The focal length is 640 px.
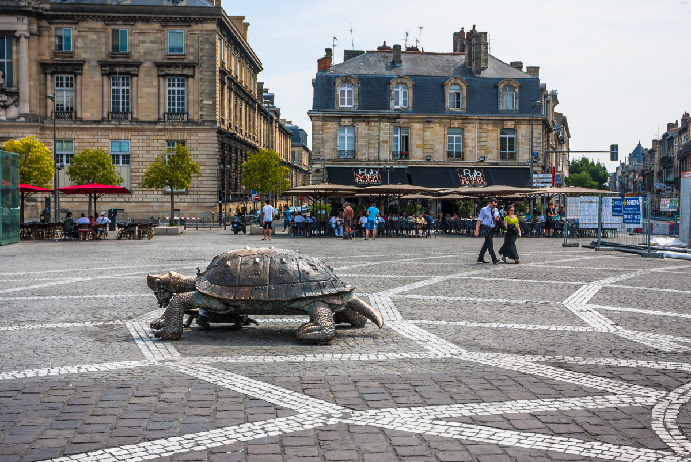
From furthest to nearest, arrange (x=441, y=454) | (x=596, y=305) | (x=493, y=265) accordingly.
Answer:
(x=493, y=265) → (x=596, y=305) → (x=441, y=454)

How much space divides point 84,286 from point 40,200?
41115 millimetres

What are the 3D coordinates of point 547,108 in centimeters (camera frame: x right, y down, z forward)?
(2115, -1282, 6662)

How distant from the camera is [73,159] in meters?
40.7

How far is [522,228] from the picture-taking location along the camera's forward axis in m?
31.5

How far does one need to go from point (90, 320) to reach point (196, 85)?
4304 cm

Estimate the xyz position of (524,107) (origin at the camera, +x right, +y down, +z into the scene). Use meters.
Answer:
(13.33, -9.23, 47.53)

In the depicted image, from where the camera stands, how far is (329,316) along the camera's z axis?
6906 millimetres

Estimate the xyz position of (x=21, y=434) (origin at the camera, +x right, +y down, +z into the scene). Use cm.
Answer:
(-210, 131, 412)

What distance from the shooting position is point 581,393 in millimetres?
5055

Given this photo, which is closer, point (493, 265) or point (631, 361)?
point (631, 361)

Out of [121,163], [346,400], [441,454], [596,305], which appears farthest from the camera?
[121,163]

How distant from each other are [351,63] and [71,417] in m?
45.7

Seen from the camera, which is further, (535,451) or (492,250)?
(492,250)

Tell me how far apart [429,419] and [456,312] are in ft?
15.2

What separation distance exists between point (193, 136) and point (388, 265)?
119 ft

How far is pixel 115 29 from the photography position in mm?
47875

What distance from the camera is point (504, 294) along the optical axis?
427 inches

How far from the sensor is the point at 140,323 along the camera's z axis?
8125 mm

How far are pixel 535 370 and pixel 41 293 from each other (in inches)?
333

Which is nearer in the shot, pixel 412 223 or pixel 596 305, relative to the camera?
pixel 596 305

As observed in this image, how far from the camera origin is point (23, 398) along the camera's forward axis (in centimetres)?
486

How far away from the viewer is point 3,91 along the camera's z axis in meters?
46.8
